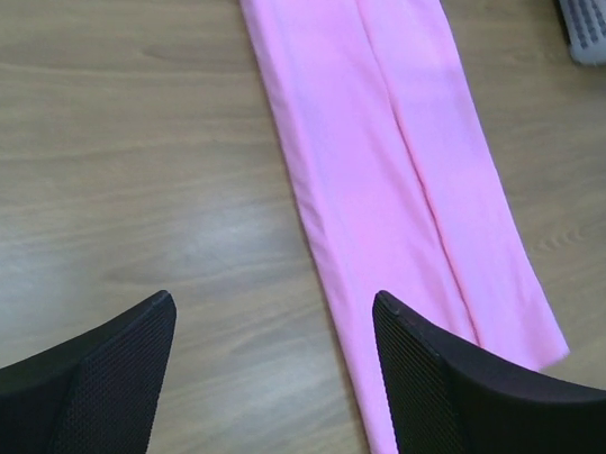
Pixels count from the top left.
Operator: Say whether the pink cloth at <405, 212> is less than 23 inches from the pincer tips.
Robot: Yes.
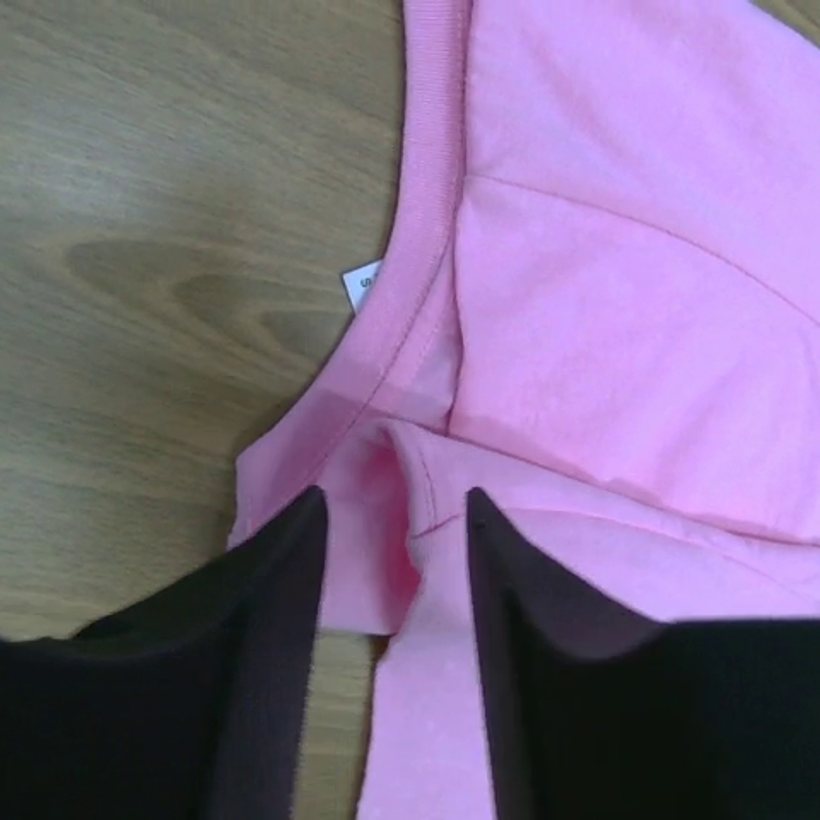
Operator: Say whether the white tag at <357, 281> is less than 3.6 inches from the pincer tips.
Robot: Yes.
